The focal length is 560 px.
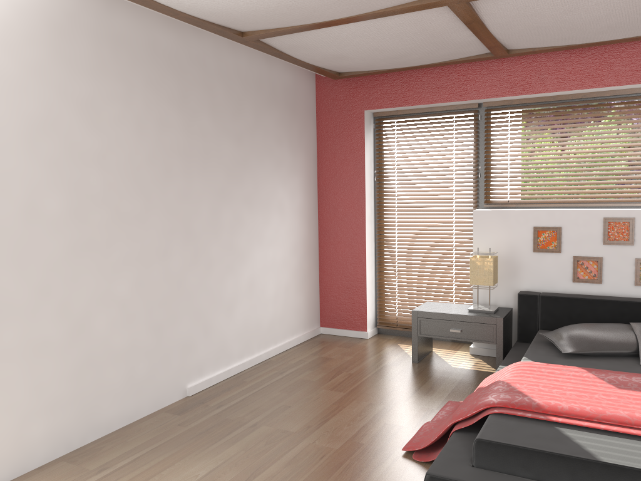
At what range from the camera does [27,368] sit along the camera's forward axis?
9.00 ft

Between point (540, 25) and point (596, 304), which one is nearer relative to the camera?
point (540, 25)

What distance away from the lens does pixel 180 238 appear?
145 inches

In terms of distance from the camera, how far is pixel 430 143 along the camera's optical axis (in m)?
4.95

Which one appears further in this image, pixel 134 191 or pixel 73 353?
pixel 134 191

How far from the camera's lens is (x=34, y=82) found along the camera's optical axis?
2.74 metres

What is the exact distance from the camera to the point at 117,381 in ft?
10.6

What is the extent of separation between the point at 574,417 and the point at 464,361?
1985 millimetres

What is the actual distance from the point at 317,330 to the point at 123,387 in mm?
2357

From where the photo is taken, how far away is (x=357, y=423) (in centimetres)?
328

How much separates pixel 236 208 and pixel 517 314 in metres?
2.37

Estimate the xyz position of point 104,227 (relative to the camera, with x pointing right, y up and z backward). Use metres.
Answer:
(-1.22, 0.07, -3.13)

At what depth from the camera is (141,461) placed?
2849 millimetres

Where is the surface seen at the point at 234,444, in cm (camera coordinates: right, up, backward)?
(-47, -111, -302)

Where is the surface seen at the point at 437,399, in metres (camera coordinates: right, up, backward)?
(0.77, -1.04, -3.62)

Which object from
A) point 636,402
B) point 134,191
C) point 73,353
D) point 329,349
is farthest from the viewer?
point 329,349

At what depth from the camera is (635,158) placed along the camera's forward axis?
4.21m

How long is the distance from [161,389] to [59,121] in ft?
5.72

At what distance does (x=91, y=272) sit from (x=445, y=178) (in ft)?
10.1

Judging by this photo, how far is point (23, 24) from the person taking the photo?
2683 mm

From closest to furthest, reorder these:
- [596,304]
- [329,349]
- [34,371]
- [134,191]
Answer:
[34,371] → [134,191] → [596,304] → [329,349]

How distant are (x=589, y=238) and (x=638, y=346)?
979mm

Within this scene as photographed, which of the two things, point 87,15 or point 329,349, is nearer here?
point 87,15
